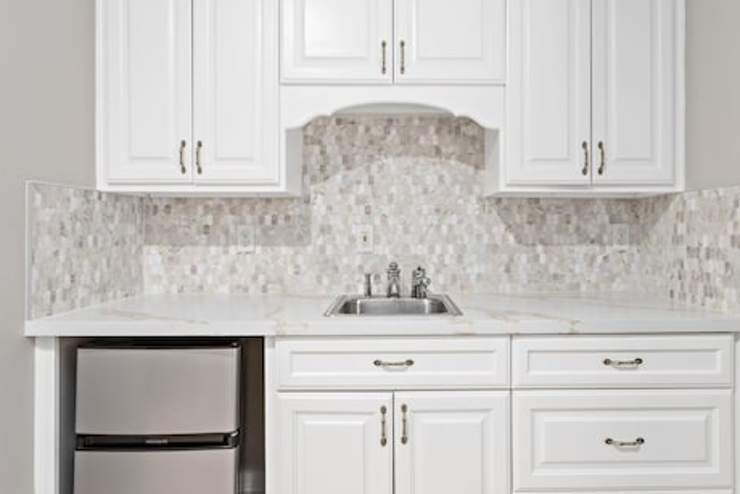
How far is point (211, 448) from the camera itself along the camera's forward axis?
1995mm

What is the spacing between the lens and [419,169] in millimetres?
2735

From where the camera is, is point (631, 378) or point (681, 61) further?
point (681, 61)

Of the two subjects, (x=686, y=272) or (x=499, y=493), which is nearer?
(x=499, y=493)

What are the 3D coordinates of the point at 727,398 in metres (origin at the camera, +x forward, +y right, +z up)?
(1.98, 1.07, -0.45)

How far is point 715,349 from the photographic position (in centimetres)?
198

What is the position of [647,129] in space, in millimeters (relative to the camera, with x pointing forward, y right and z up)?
(2352, 979, 414)

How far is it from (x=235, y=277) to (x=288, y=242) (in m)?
0.26

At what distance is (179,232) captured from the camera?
9.11 feet

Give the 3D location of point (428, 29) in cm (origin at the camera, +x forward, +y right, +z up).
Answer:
(235, 21, 75)

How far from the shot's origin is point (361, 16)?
7.73ft

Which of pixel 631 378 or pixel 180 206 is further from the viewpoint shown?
pixel 180 206

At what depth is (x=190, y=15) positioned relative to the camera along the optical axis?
2370mm

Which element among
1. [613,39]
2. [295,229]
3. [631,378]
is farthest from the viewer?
[295,229]

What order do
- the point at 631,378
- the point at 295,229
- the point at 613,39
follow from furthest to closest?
the point at 295,229
the point at 613,39
the point at 631,378

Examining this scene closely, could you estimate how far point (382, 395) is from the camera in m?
1.99

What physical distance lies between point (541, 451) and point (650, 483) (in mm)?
341

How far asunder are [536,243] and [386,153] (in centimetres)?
71

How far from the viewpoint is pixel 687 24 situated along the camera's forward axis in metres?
2.32

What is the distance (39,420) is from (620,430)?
5.57 ft

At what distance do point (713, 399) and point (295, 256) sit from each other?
1.59 m

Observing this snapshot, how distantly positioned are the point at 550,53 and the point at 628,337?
1.02 m

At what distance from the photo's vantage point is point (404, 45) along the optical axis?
2358 millimetres
